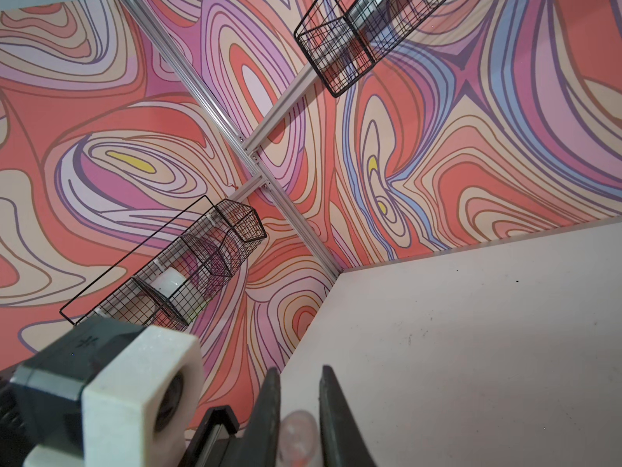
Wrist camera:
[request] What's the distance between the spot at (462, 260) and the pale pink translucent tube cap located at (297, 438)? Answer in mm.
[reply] 554mm
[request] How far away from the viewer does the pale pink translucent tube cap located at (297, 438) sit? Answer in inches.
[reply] Close to 2.5in.
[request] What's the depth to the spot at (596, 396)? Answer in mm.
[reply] It's 274mm away.
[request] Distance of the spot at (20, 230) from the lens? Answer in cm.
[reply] The depth is 44.9cm.
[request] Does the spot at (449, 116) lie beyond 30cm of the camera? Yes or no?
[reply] yes
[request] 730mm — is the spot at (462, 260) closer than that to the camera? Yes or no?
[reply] yes
